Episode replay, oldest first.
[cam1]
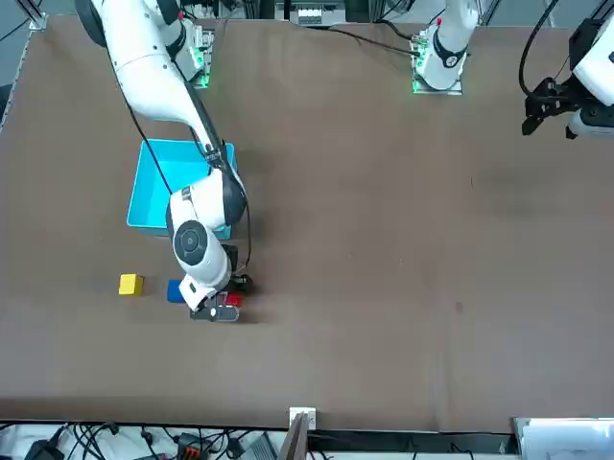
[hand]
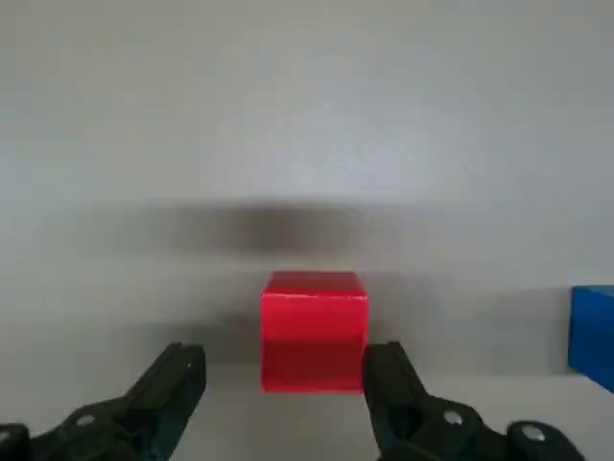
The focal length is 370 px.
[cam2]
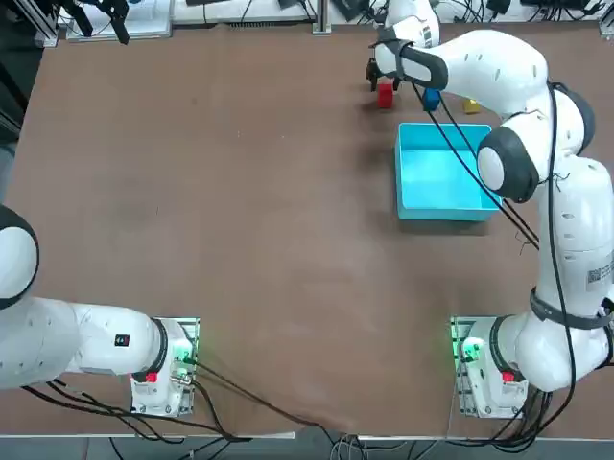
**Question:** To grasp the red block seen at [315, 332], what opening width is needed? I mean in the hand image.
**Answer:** About 49 mm

